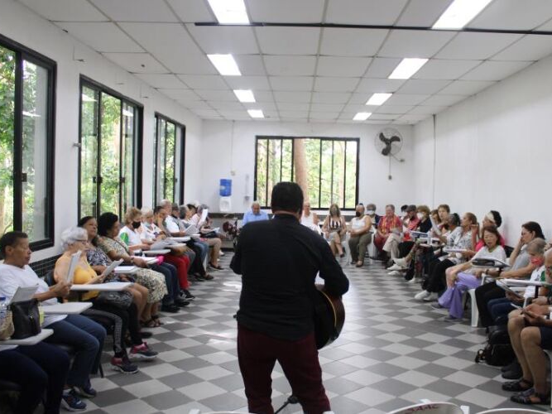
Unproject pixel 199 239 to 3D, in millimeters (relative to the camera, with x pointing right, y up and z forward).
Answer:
(-1365, -581, 9221)

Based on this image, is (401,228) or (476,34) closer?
(476,34)

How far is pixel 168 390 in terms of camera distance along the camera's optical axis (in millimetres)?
3871

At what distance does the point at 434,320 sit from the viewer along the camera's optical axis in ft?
20.4

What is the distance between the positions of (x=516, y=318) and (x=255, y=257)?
2701mm

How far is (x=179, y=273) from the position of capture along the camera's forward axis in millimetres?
6980

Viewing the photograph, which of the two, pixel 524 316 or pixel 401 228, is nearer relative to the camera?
pixel 524 316

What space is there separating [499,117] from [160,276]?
5550 millimetres

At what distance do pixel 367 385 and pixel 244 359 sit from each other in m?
2.01

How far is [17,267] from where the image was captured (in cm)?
353

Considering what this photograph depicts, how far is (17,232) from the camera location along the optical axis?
354cm

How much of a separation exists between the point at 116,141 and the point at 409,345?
16.6ft

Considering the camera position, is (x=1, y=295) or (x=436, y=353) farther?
(x=436, y=353)

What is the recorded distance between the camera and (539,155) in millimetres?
6481

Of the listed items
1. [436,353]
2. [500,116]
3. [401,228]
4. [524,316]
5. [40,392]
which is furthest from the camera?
[401,228]

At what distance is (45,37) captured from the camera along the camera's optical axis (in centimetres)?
537

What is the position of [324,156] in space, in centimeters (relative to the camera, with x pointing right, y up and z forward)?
(127, 134, 1356)

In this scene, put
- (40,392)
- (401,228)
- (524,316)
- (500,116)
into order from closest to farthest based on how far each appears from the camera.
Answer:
(40,392) < (524,316) < (500,116) < (401,228)

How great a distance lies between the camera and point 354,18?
4969mm

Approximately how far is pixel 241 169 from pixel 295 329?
11.3 meters

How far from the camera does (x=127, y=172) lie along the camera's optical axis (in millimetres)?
8247

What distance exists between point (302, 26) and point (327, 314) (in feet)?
12.1

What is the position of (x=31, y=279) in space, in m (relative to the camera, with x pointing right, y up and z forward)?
(-1.67, -0.50, 3.58)
